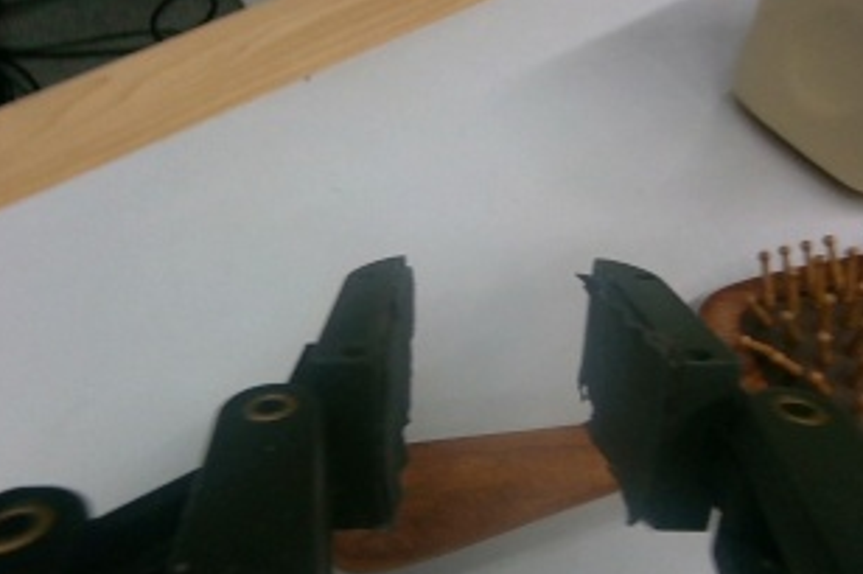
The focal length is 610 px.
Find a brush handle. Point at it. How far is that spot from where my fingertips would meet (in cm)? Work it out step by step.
Where the fingertips would meet: at (494, 329), depth ≈ 11.4 cm
Brush handle: at (486, 483), depth ≈ 15.3 cm
Ahead = object depth − fingertip depth = 15.3 − 11.4 = 3.9 cm
Right of the fingertips ≈ 0.1 cm
Down from the fingertips ≈ 4.1 cm
Distance = √(ahead² + right² + down²) = √(3.9² + 0.1² + 4.1²) = 5.7 cm
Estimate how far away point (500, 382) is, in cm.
18.6
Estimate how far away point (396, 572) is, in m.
0.161
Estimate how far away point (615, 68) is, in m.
0.252
